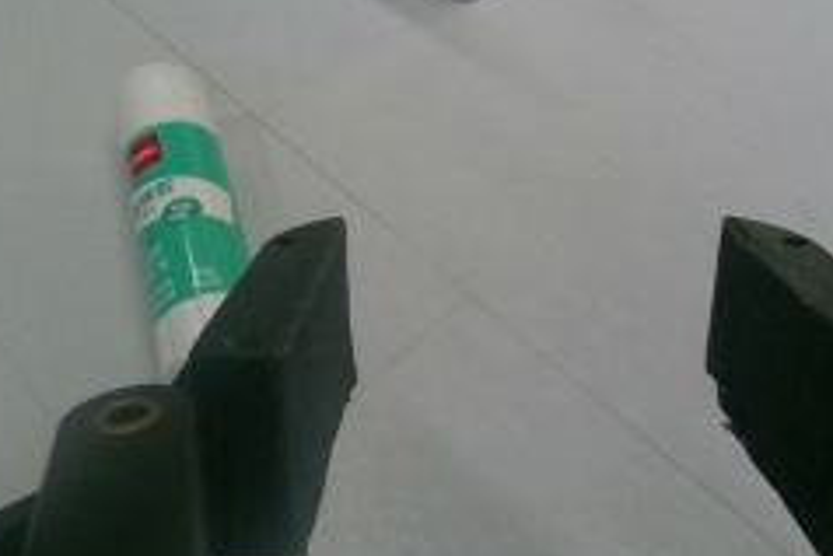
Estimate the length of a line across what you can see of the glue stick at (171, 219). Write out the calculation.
True size ~ 2.2 cm
Endpoints: (137, 226), (233, 209)
Apparent size = sqrt((233 - 137)**2 + (226 - 209)**2) = 97 px
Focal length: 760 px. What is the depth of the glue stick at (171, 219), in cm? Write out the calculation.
Distance = focal length * true size / apparent size = 760 * 2.2 / 97 = 17.2 cm
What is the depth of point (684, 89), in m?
0.242
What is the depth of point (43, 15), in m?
0.266
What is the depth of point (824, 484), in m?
0.077
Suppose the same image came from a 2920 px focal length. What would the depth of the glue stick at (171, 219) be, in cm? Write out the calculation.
Distance = focal length * true size / apparent size = 2920 * 2.2 / 97 = 66.2 cm
